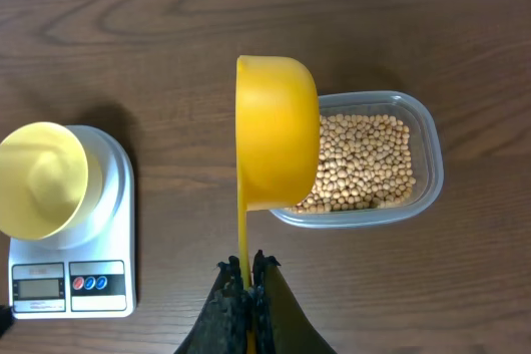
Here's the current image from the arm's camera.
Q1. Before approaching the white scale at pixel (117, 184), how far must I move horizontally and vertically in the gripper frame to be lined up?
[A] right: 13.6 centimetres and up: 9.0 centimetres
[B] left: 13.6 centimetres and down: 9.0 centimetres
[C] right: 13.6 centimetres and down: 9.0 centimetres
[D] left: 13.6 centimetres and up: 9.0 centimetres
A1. B

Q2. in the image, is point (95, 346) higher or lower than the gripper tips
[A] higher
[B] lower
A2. B

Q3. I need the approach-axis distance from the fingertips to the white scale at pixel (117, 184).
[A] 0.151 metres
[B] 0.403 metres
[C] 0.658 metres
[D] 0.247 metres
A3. D

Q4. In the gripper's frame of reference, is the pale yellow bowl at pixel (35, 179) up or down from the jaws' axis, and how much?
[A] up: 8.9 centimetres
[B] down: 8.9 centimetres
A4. B

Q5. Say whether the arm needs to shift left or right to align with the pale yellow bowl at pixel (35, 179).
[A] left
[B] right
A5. A

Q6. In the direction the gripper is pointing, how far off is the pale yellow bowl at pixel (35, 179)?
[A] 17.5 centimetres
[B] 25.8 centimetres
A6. B

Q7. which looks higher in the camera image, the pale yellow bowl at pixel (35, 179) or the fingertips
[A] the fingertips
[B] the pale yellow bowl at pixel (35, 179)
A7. B

